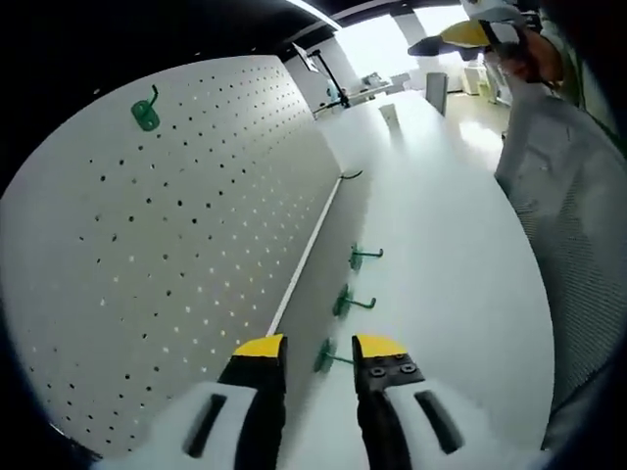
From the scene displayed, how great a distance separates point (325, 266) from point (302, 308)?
0.08 meters

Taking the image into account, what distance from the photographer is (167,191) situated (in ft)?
0.54

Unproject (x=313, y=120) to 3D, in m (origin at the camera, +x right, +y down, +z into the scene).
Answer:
(-0.010, -0.287, 0.441)

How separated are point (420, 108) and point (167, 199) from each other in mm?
1069

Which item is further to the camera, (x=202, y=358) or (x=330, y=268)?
(x=330, y=268)

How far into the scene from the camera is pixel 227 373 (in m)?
0.07

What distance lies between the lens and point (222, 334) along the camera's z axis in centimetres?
20.3

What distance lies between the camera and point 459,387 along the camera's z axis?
0.380 feet

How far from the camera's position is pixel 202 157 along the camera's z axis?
0.20m

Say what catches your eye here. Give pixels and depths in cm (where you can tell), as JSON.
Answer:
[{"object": "white table", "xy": [441, 284], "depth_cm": 20.4}, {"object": "white pegboard", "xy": [176, 235], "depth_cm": 17.3}, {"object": "sleeve", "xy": [558, 147]}]

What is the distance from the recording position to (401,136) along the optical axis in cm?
57.7

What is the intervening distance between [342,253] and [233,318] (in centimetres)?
18.8

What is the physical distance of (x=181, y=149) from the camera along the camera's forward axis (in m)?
0.18

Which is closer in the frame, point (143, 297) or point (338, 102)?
point (143, 297)

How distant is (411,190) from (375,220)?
9.9 cm

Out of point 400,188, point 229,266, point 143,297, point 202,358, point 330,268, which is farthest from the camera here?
point 400,188

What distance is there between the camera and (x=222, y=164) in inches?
8.97

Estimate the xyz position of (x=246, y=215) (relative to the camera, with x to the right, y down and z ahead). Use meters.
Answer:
(-0.092, -0.031, 0.257)
